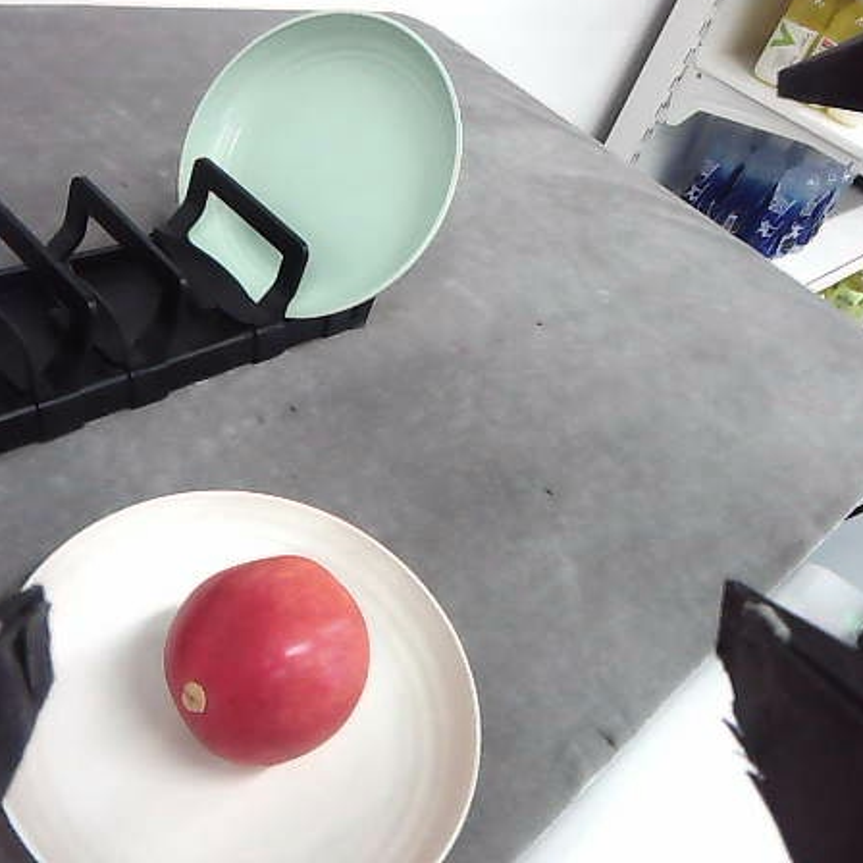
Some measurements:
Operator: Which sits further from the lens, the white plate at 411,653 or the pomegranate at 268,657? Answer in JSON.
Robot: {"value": "white plate"}
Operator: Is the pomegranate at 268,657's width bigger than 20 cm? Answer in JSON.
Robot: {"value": false}
